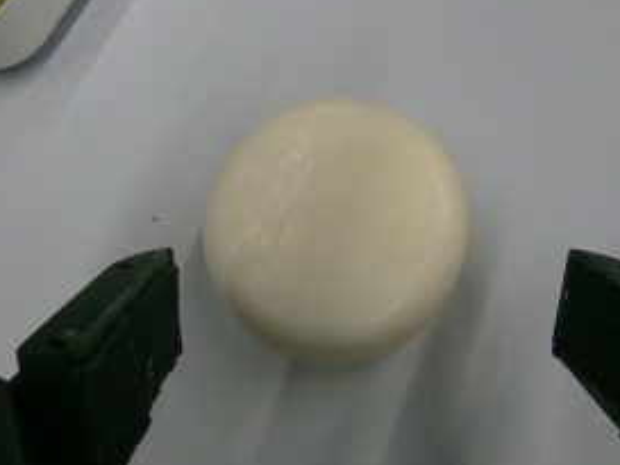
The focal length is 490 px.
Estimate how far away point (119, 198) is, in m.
0.164
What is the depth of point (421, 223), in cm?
11.4
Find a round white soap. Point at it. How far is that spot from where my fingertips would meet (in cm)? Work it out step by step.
Where the fingertips would meet: at (367, 278), depth ≈ 11.4 cm
Round white soap: at (337, 225), depth ≈ 11.5 cm
Forward = object depth - fingertip depth = 11.5 - 11.4 = 0.1 cm
Right of the fingertips ≈ -0.7 cm
Down from the fingertips ≈ -1.2 cm
Distance = sqrt(forward^2 + right^2 + down^2) = sqrt(0.1^2 + (-0.7)^2 + (-1.2)^2) = 1.4 cm
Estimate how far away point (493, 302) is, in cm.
14.3
